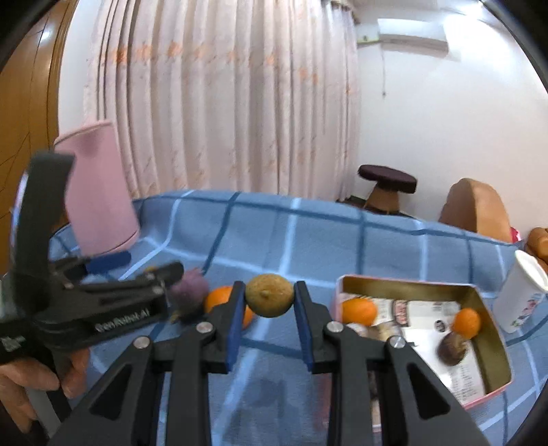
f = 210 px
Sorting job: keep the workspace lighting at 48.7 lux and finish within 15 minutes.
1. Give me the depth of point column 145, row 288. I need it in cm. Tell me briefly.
About 11.3 cm.
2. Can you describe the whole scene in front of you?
A blue striped surface holds an open box with round, fruit-like items in it, and more round items sit outside the box. Black equipment and a hand are at the left, and dark leg-like shapes rise in the foreground. Behind are pale curtains, a dark round-topped stool and a white wall.
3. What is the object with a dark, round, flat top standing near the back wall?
A stool
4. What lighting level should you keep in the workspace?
48.7 lux
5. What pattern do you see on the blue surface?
It has darker blue stripes running across it.
